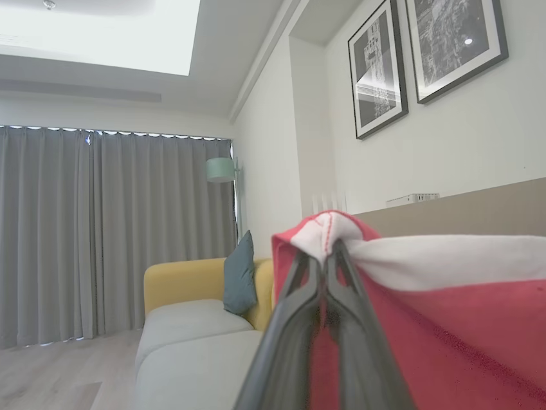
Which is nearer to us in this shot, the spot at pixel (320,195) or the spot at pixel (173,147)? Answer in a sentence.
The spot at pixel (320,195) is in front.
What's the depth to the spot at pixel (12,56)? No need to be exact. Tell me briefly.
Somewhere near 2.8 meters.
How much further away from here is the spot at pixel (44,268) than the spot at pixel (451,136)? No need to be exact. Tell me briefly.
2.0 meters farther.
